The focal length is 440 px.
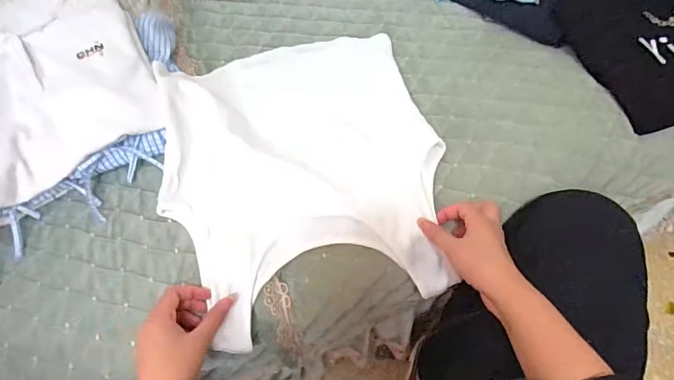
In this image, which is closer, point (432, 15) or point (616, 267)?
point (616, 267)

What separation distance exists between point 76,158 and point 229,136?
0.686ft

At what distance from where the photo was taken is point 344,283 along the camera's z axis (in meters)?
0.512

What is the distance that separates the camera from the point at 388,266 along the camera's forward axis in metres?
0.512

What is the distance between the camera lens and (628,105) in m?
0.581

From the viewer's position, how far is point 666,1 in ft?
2.140

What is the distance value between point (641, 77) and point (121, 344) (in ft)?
2.408

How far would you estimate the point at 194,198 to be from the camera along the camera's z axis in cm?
54.5

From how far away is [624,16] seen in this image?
2.089ft

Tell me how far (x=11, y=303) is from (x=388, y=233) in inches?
17.30

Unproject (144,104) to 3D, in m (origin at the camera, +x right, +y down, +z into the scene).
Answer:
(-0.260, -0.115, 0.593)

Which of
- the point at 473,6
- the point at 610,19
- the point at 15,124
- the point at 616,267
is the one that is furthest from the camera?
the point at 473,6

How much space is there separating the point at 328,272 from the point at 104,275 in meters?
0.260

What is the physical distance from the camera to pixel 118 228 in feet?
1.787

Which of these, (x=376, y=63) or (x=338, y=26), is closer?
(x=376, y=63)

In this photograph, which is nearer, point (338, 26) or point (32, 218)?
point (32, 218)

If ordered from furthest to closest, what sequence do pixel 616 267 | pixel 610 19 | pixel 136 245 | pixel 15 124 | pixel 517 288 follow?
pixel 610 19 > pixel 15 124 > pixel 136 245 > pixel 616 267 > pixel 517 288

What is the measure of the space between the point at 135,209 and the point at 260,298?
21.0 centimetres

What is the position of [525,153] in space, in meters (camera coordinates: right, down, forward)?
(0.238, -0.045, 0.555)

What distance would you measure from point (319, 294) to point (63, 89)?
452mm

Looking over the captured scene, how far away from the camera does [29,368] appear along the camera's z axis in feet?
1.521

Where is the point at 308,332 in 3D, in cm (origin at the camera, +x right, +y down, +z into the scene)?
(-3.4, 17.1, 52.6)

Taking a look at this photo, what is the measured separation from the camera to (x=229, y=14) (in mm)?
763
